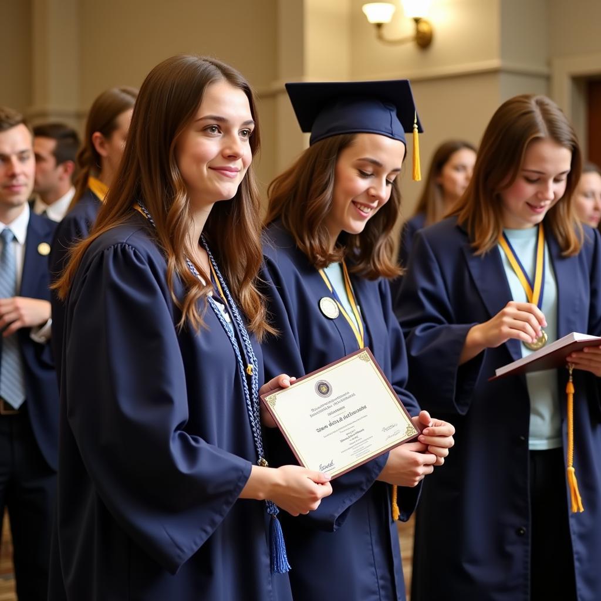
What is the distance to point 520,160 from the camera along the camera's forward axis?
268 centimetres

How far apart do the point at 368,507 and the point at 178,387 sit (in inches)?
32.6

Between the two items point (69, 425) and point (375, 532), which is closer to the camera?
point (69, 425)

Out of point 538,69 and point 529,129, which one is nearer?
point 529,129

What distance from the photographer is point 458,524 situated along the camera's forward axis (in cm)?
268

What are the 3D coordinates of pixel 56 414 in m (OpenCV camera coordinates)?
(-0.80, 0.37, 3.01)

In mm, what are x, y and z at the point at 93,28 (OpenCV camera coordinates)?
(-2008, -2640, 8859)

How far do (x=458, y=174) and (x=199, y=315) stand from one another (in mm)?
3854

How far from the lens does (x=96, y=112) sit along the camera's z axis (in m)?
3.25

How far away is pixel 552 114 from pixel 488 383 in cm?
82

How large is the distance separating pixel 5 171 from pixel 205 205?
1.53 m

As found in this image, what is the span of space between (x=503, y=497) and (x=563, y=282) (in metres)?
0.66

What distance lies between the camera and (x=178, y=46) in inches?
315

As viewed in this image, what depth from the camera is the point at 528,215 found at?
2711 millimetres

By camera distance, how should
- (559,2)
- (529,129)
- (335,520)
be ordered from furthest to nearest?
(559,2)
(529,129)
(335,520)

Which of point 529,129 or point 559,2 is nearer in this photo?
point 529,129

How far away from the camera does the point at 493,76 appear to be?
6277 millimetres

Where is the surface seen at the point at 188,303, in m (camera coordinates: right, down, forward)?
(-0.21, 0.01, 1.74)

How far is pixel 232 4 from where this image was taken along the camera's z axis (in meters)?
7.60

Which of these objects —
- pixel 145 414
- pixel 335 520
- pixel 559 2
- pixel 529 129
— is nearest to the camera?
pixel 145 414

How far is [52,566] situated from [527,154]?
172 cm

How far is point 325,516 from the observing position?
2088 mm

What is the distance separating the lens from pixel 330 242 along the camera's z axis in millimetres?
2389
